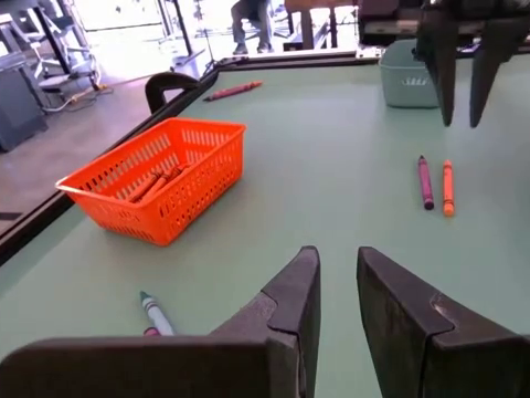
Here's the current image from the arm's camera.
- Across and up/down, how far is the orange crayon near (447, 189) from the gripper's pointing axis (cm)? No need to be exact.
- 13 centimeters right / 5 centimeters down
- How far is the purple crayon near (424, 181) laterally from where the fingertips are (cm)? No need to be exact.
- 11 centimeters right
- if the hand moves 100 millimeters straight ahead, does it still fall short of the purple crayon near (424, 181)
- Yes
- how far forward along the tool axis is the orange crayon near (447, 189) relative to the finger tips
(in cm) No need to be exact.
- 24 centimeters
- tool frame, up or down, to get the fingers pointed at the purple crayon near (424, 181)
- Down
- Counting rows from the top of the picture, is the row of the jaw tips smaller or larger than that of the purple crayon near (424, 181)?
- Larger
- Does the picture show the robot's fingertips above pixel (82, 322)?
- Yes
